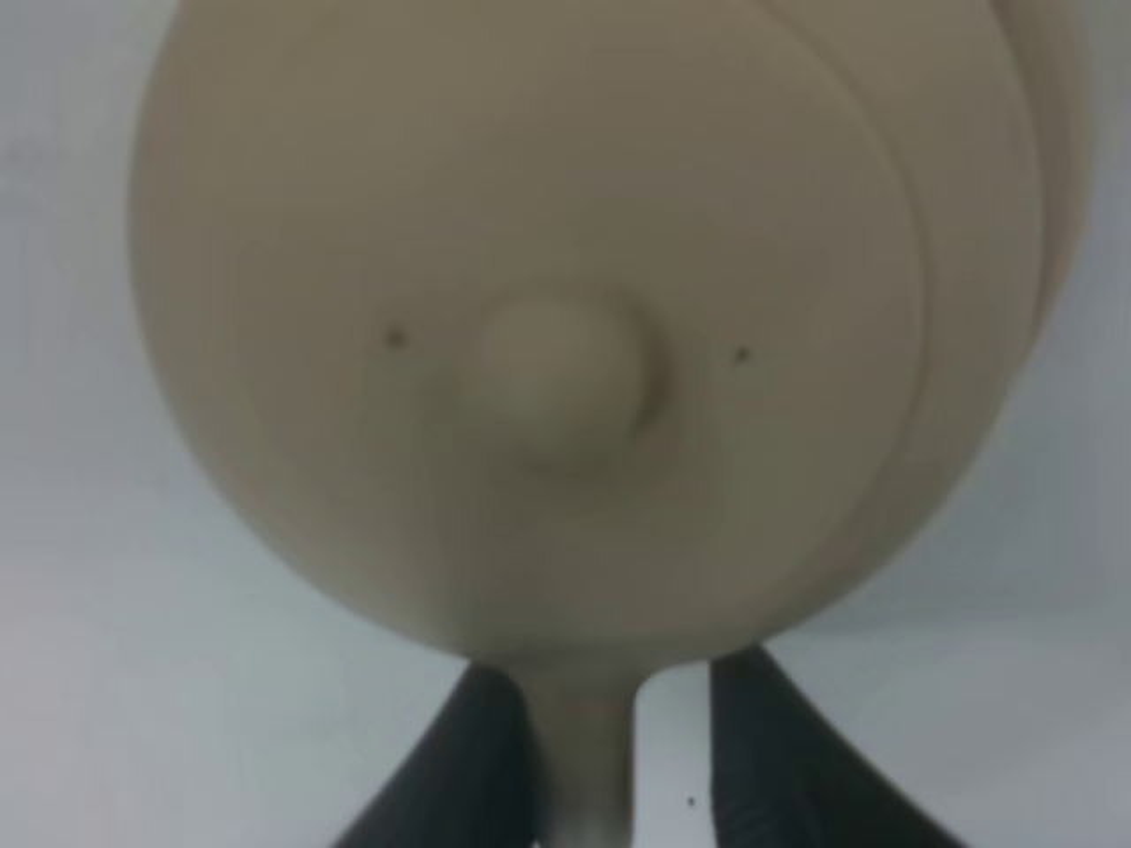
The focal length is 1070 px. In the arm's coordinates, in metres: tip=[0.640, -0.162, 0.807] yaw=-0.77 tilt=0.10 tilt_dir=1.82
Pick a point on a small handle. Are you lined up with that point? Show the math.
Small handle: pixel (584, 769)
Going straight down, the gripper lands at: (591, 693)
Offset right in the picture: about -0.001 m
Offset up in the picture: about -0.001 m
Picture right, in the arm's axes = (cos(yaw), sin(yaw)) = (cos(-0.77), sin(-0.77)) = (0.718, -0.696)
Picture up, in the arm's axes = (-sin(yaw), cos(yaw)) = (0.696, 0.718)
Move = offset right * picture right + offset up * picture up = -0.001 * (0.718, -0.696) + (-0.001) * (0.696, 0.718) = (-0.001, 0.000) m
Target = tip + move = (0.640, -0.162) + (-0.001, 0.000) = (0.639, -0.162) m
Length of the move = sqrt((-0.001)^2 + 0.000^2) = 0.001 m
Lined up (within 0.02 m)? 0.001 < 0.02, so yes
